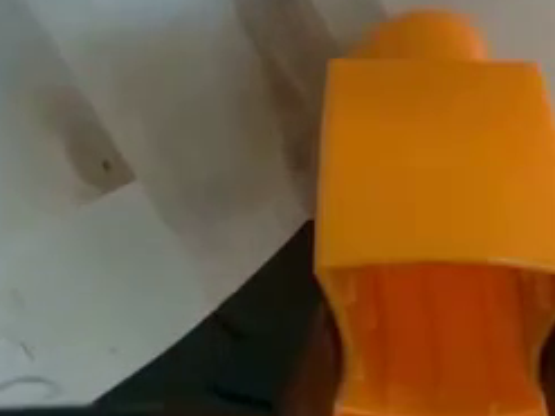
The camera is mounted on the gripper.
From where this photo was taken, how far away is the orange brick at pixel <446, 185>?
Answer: Somewhere near 86 mm.
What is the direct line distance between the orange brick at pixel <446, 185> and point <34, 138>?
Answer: They're about 84 mm apart.
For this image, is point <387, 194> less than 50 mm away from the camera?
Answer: no
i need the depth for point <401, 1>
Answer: Around 128 mm.
